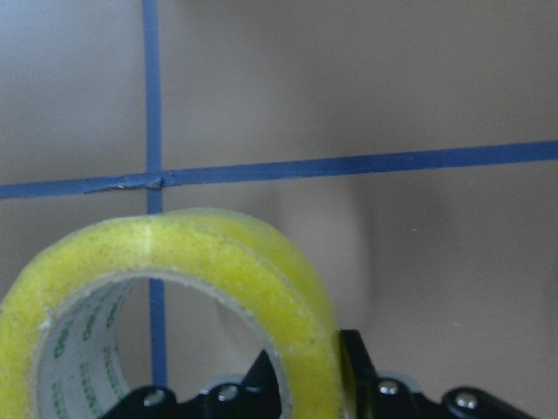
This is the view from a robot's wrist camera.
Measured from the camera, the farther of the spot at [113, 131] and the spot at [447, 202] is the spot at [113, 131].
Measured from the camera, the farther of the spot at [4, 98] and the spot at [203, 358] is the spot at [4, 98].
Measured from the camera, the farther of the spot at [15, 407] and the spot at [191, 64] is the spot at [191, 64].
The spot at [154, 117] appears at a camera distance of twenty-five centimetres.
